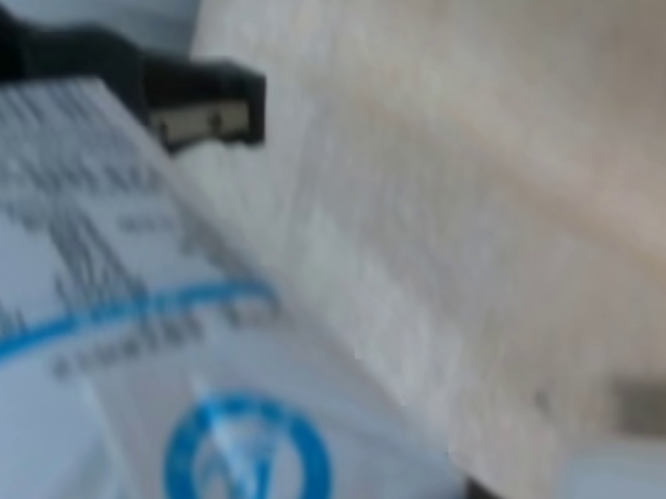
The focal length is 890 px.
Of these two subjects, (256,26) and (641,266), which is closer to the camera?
(641,266)

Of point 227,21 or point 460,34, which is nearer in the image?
point 460,34

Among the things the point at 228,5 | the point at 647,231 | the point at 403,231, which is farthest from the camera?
the point at 228,5

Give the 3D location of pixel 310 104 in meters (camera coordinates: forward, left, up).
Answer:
(0.368, 0.009, 0.059)

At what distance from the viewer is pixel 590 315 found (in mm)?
244

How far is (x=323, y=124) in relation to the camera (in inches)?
14.13

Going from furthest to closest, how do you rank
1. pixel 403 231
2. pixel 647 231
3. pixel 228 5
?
pixel 228 5
pixel 403 231
pixel 647 231

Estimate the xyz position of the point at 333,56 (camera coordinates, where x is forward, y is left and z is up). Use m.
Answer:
(0.354, 0.000, 0.076)

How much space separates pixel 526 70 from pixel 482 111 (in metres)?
0.021

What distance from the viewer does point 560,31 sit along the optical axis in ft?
0.840

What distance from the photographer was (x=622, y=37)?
0.238 m

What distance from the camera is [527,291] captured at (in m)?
0.264

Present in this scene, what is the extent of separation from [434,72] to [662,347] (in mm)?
125

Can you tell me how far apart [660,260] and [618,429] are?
46 mm

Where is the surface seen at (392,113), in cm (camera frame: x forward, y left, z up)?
(32.1, -2.1, 4.9)

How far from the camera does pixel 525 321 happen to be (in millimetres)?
264

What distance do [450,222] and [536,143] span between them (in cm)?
4.4

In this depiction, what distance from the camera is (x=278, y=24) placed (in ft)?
1.287

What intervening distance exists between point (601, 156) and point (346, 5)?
0.142 meters

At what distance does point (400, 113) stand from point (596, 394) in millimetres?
125

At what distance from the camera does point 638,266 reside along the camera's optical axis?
0.231 metres

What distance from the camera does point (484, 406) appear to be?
0.277 meters

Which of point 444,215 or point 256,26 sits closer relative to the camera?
point 444,215
